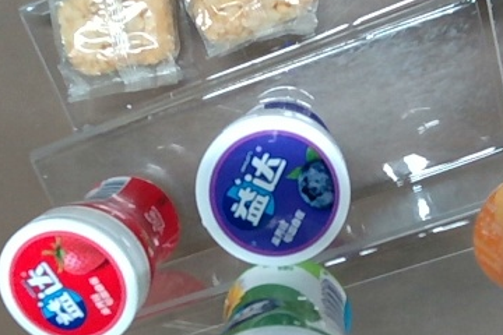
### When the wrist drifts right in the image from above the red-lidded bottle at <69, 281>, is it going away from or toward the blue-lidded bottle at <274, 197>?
Toward.

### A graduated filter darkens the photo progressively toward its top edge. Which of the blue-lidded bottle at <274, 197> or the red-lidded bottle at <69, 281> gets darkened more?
The blue-lidded bottle.

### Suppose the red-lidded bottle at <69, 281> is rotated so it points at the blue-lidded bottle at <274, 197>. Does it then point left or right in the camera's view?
Right.

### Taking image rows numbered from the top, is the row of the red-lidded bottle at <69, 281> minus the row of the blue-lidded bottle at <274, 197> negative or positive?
Positive.

